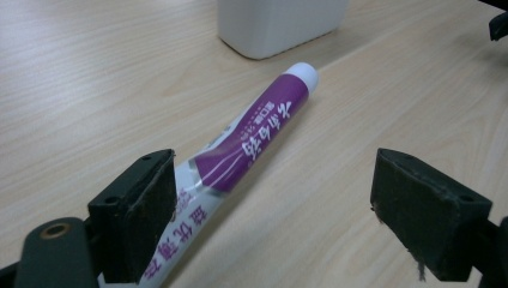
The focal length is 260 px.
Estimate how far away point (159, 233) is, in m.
0.082
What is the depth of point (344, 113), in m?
0.216
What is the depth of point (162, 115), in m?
0.191
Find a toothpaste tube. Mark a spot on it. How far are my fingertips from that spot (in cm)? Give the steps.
Where the fingertips would meet: pixel (276, 161), depth ≈ 11.4 cm
Toothpaste tube: pixel (209, 174), depth ≈ 13.6 cm
Ahead = object depth − fingertip depth = 13.6 − 11.4 = 2.2 cm
Right of the fingertips ≈ -3.3 cm
Down from the fingertips ≈ 0.8 cm
Total distance = √(ahead² + right² + down²) = √(2.2² + (-3.3)² + 0.8²) = 4.0 cm
